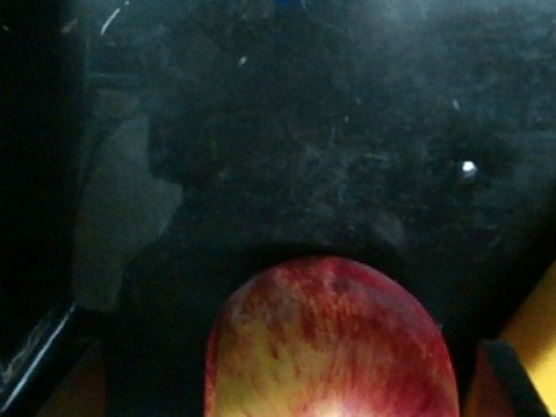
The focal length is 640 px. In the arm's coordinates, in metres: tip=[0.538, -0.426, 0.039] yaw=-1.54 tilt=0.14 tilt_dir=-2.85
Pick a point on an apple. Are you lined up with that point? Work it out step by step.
Apple: pixel (327, 391)
Going straight down, the gripper lands at: (290, 375)
Offset right in the picture ≈ 0.009 m
Offset up in the picture ≈ 0.010 m (as if seen from straight overhead; perspective puts the point's pixel below the landing spot)
Picture right, in the arm's axes = (cos(yaw), sin(yaw)) = (cos(-1.54), sin(-1.54)) = (0.031, -1.000)
Picture up, in the arm's axes = (-sin(yaw), cos(yaw)) = (1.000, 0.031)
Move = offset right * picture right + offset up * picture up = 0.009 * (0.031, -1.000) + 0.010 * (1.000, 0.031) = (0.010, -0.009) m
Goal = tip + move = (0.538, -0.426) + (0.010, -0.009) = (0.548, -0.435) m
Length of the move = sqrt(0.010^2 + (-0.009)^2) = 0.013 m
Lined up (within 0.02 m)? 0.013 < 0.02, so yes
